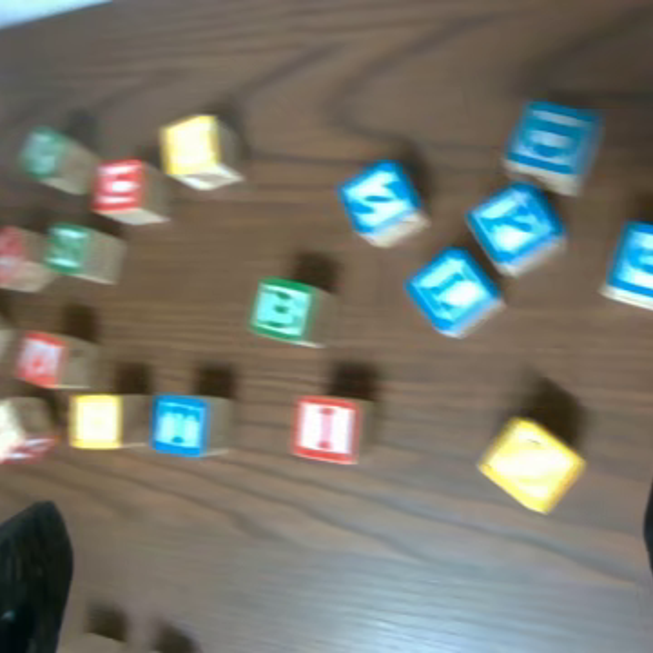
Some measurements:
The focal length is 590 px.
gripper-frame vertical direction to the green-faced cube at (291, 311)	down
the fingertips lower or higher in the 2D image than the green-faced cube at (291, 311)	lower
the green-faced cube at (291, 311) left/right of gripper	left
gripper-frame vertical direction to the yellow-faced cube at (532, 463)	down
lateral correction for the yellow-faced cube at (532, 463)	right
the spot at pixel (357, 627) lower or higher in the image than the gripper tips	lower
